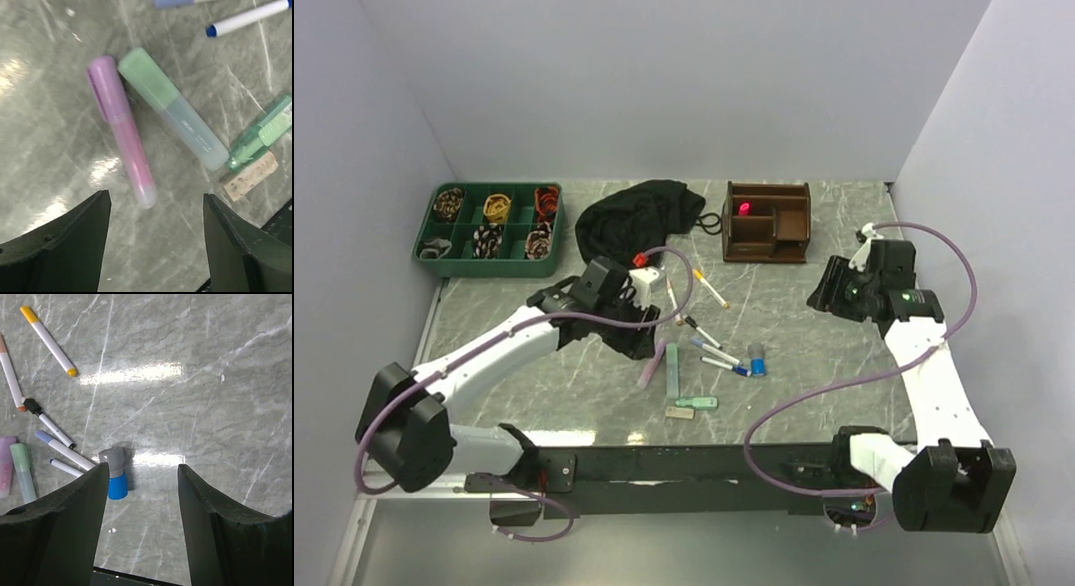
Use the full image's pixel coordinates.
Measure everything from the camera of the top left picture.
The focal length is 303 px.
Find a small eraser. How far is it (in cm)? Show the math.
Pixel: (249, 186)
Endpoints: (227, 193), (275, 160)
Size in pixels = √((275 − 227)² + (193 − 160)²) = 58 px
Real size ≈ 5.4 cm
Distance from the camera = focal length × real size / size in pixels = 303 × 5.4 / 58 = 28.2 cm
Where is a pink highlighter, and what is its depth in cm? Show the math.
Pixel: (121, 133)
Endpoints: (97, 58), (148, 207)
Size in pixels = √((148 − 97)² + (207 − 58)²) = 157 px
Real size ≈ 11.7 cm
Distance from the camera = focal length × real size / size in pixels = 303 × 11.7 / 157 = 22.6 cm
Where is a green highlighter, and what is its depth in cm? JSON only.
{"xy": [171, 106], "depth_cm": 22.8}
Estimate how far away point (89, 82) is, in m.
0.222
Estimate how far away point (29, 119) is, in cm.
21.6
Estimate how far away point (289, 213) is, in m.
0.312
